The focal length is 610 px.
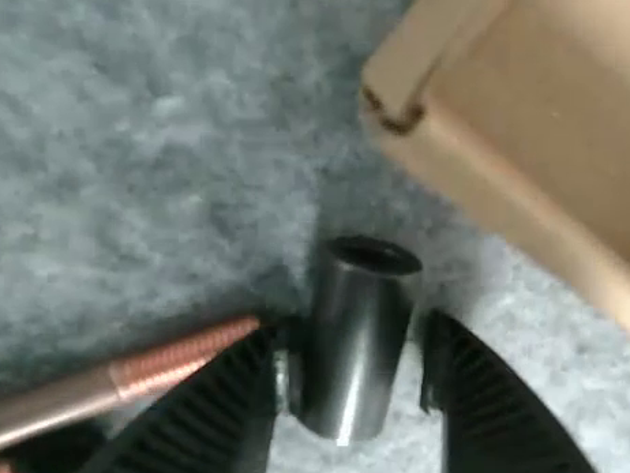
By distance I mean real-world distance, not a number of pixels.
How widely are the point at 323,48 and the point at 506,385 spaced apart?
63 millimetres

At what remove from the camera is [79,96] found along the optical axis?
0.353 feet

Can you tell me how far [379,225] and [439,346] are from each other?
0.080 feet

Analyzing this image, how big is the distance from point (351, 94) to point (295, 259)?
32 millimetres

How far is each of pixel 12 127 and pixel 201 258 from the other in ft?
0.129

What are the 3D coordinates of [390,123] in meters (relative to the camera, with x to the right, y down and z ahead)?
(0.007, -0.011, 0.060)

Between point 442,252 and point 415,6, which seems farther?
point 442,252

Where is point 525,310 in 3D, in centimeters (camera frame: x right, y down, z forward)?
(4.1, 1.4, 11.7)

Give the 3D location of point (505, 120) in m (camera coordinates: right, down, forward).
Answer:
(0.033, -0.020, 0.104)

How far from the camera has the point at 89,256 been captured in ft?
0.386

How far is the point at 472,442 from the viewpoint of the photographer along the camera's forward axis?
0.091 m

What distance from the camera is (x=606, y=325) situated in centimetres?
11.8

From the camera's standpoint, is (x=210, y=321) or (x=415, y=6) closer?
(x=415, y=6)

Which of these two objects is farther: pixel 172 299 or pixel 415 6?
pixel 172 299

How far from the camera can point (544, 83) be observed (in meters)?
0.102

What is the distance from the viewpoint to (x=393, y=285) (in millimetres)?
99

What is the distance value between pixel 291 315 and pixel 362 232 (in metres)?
0.022

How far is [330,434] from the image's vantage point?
107mm

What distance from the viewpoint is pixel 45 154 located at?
0.111m

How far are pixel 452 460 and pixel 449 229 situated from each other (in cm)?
4.1

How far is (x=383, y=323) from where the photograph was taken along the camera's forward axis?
0.101m
